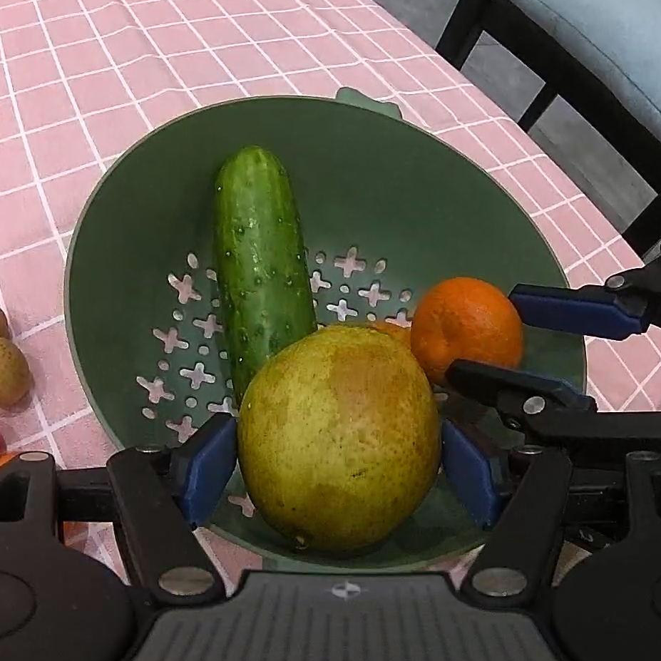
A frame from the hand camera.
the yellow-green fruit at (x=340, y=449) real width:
5.7 centimeters
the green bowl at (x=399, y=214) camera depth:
26.0 centimeters
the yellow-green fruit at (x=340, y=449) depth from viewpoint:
13.1 centimeters
